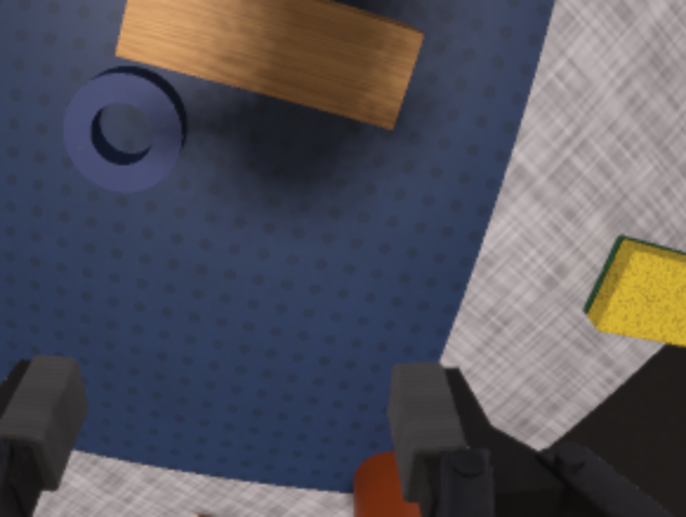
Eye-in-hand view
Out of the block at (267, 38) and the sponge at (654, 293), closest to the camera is the block.
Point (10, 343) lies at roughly 368mm from the camera.
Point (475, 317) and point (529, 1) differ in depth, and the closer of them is point (529, 1).
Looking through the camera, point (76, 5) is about 281mm away.
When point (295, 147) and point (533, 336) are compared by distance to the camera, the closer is point (295, 147).
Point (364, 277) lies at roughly 364mm from the camera.
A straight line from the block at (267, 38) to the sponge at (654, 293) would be 269mm long.
